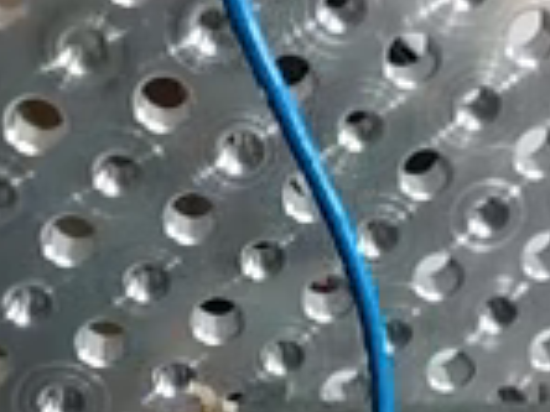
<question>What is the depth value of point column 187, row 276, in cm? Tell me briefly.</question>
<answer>The camera sees point column 187, row 276 at a depth of 19.4 cm.</answer>
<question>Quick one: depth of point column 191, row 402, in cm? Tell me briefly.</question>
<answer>The depth of point column 191, row 402 is 20.4 cm.</answer>
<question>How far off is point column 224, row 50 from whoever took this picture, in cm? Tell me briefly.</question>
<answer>The z-distance from the camera to point column 224, row 50 is 17.9 cm.</answer>
